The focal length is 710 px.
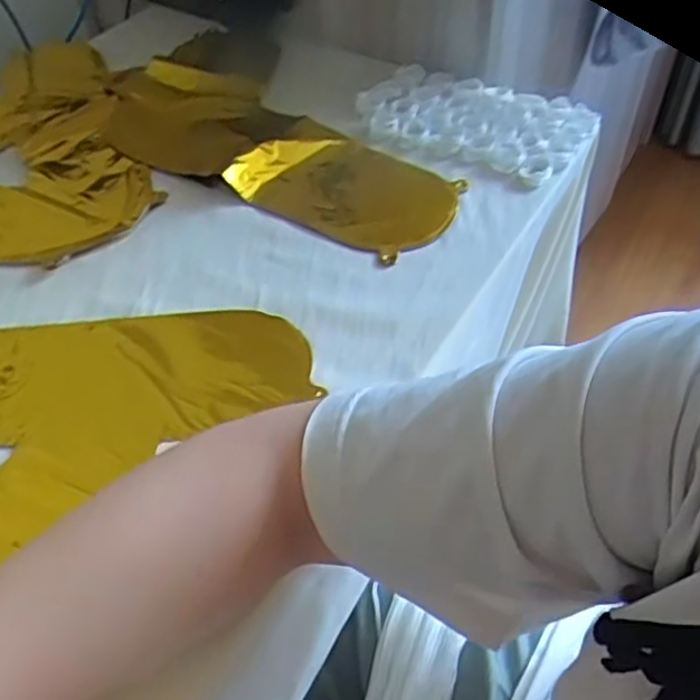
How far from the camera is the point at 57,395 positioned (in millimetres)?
474

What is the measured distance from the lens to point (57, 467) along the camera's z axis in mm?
439

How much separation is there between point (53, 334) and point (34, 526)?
0.15 metres

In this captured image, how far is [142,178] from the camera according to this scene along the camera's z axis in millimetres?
638

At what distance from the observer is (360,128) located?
26.20 inches

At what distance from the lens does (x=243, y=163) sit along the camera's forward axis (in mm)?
605

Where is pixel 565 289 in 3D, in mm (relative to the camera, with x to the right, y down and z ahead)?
(247, -70, 816)

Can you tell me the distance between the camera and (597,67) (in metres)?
0.94

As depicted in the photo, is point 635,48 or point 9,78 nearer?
point 9,78

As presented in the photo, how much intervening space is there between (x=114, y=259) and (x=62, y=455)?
16.9 cm

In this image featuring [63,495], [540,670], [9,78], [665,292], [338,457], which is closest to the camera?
[338,457]

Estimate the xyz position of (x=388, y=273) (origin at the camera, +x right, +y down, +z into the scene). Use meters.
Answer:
(0.029, -0.057, 0.533)

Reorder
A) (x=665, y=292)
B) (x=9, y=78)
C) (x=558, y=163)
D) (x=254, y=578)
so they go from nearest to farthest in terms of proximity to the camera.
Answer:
(x=254, y=578) < (x=558, y=163) < (x=9, y=78) < (x=665, y=292)

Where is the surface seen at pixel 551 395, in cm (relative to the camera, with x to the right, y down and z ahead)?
(8.1, 1.8, 28.5)

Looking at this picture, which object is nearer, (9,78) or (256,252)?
(256,252)

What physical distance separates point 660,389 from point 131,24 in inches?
33.47

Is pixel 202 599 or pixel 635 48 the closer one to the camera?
pixel 202 599

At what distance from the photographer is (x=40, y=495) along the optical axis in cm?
42.5

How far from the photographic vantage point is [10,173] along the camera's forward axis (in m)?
0.63

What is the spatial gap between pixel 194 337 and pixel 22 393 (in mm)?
118

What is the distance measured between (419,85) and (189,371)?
37.3 centimetres

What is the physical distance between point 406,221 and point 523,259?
0.11 meters

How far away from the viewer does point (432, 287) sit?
1.693 ft
